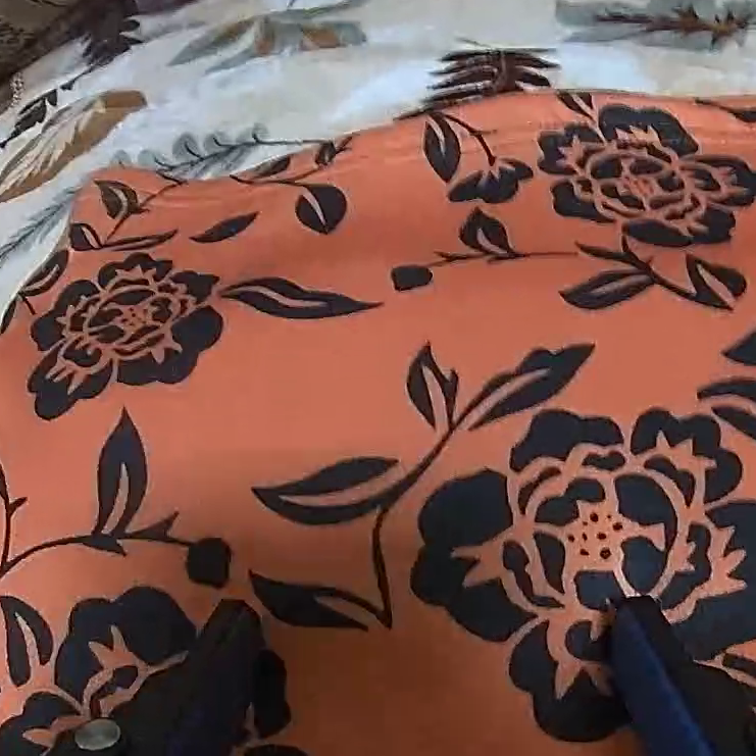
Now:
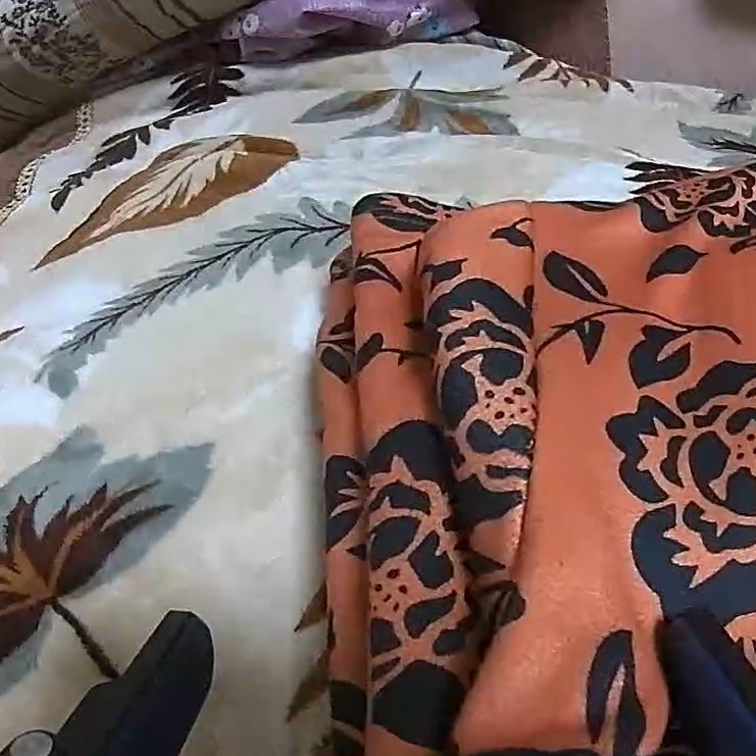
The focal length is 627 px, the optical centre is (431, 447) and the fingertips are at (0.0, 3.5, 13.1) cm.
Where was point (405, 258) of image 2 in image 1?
[110, 223]
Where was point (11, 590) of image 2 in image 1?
out of view
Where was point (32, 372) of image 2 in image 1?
out of view
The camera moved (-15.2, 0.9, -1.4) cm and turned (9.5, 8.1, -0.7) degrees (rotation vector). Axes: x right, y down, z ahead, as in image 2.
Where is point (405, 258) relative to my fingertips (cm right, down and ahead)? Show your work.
In image 1: (110, 223)
Lens distortion: too large to triangulate
Depth by eye: about 20.2 cm
Right of the camera: about -0.9 cm
Down from the camera: about -6.3 cm
From the fingertips = (right, down, depth) - fingertips = (-0.9, -6.3, 20.2) - (0.0, 3.5, 13.1) = (-0.9, -9.8, 7.1) cm
Between the fingers? no
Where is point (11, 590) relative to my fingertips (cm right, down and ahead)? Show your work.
In image 1: out of view, so can't triangulate
Depth by eye: about 15.0 cm
Right of the camera: about -12.3 cm
Down from the camera: about 4.2 cm
From the fingertips = (right, down, depth) - fingertips = (-12.3, 4.2, 15.0) - (0.0, 3.5, 13.1) = (-12.3, 0.7, 1.9) cm
Between the fingers? no
